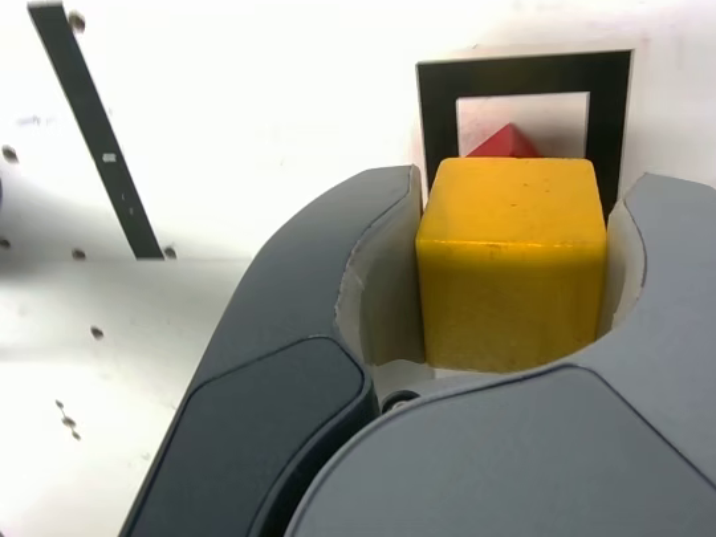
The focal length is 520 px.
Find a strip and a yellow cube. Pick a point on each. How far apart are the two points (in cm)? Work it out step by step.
Strip: at (96, 126), depth ≈ 28.1 cm
Yellow cube: at (512, 261), depth ≈ 10.2 cm
Gap in the image plane ≈ 20.4 cm
Depth gap = 28.1 - 10.2 = 17.9 cm
Straight-line distance = √(gap in the image plane² + depth gap²) = √(20.4² + 17.9²) = 27.1 cm
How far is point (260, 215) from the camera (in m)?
0.296
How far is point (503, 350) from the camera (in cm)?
11.5
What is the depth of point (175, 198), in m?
0.297
